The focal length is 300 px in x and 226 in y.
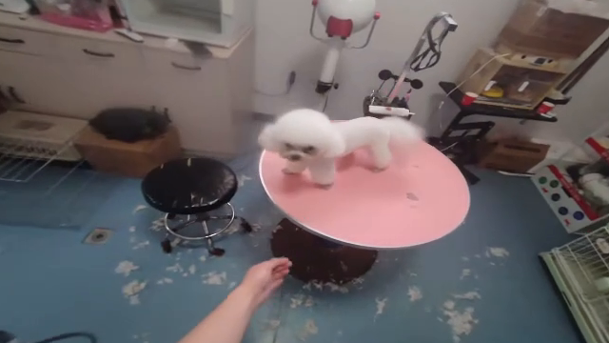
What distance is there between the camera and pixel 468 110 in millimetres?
1555

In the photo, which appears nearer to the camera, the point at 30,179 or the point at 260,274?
the point at 260,274

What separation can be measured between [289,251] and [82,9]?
1.754 meters

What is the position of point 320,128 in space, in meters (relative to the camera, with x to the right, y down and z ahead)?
(0.038, -0.133, 0.699)

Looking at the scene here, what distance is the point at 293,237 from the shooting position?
1633 millimetres

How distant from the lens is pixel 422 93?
1.972 metres

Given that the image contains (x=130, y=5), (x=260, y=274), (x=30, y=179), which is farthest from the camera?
(x=30, y=179)

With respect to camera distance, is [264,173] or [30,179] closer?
[264,173]

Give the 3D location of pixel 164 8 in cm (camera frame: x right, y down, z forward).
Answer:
(-62.2, -97.1, 139.0)

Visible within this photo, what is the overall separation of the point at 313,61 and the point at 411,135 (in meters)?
1.274

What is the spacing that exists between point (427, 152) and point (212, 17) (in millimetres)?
1196

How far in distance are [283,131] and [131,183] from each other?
144.4cm

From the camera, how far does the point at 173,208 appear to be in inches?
45.74

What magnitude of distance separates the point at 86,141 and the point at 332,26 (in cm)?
144.4

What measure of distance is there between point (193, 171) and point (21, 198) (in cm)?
101.1

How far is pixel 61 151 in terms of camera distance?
5.307 feet

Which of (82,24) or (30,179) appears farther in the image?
(30,179)

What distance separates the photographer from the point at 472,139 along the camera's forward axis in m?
2.090

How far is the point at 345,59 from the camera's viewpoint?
5.756 feet

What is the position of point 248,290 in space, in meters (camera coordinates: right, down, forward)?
(-0.095, 0.271, 0.533)

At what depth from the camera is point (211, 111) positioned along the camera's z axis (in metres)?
1.718

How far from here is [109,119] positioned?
1.656 meters

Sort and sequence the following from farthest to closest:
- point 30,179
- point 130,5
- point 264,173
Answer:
point 30,179
point 130,5
point 264,173
